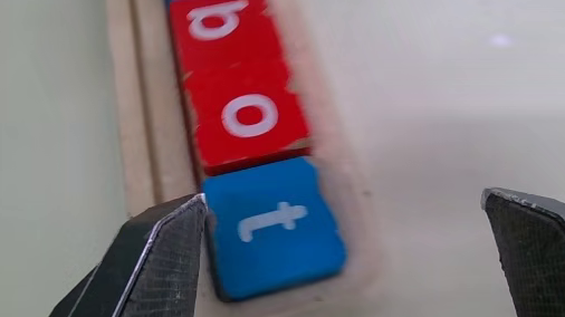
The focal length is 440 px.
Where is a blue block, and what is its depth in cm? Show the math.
Location: (276, 238)
Edge pixels: (256, 167), (286, 287)
Span in pixels = sqrt((286 - 256)^2 + (287 - 167)^2) = 124 px
True span ≈ 3.2 cm
Depth = focal length * true span / span in pixels = 440 * 3.2 / 124 = 11.4 cm
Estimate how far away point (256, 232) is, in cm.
11.0
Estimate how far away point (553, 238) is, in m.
0.074
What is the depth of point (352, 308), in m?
0.108
